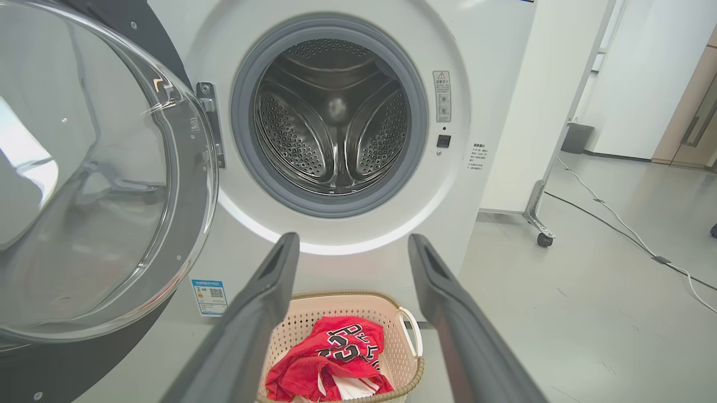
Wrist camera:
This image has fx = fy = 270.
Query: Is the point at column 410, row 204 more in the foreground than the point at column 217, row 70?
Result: nope
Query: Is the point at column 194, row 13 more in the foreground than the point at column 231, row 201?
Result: yep
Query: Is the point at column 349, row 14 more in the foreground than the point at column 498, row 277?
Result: yep
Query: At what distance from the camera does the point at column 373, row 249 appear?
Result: The point at column 373, row 249 sits about 0.507 meters away.
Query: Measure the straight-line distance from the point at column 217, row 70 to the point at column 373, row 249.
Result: Around 0.377 meters, point to point.
